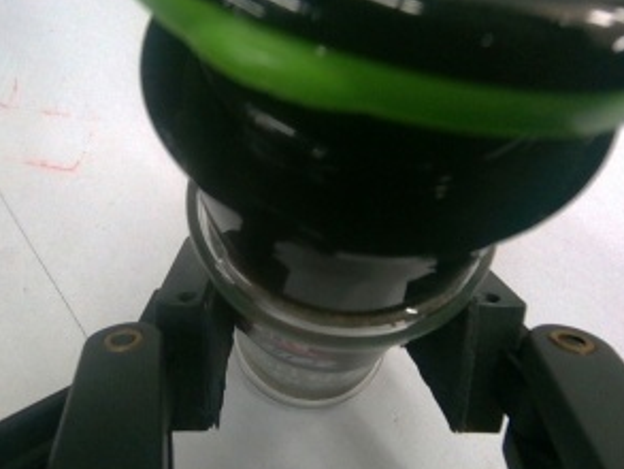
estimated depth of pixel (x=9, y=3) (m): 0.19
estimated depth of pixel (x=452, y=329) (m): 0.08
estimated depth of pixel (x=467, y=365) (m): 0.07
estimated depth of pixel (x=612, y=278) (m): 0.15
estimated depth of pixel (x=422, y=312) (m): 0.07
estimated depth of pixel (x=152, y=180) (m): 0.15
